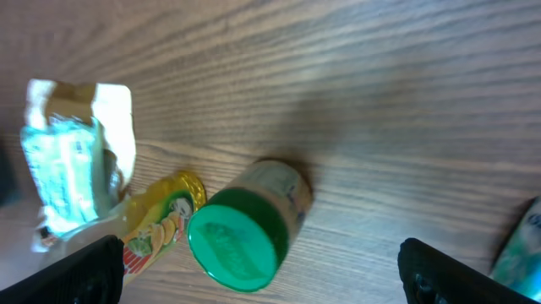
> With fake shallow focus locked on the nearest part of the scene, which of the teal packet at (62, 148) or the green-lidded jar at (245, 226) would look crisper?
the green-lidded jar
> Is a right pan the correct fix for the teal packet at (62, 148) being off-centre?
no
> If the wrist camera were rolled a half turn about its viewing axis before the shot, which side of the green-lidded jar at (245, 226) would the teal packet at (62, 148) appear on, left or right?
right
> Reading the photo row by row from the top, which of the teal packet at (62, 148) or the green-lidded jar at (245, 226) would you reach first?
the teal packet
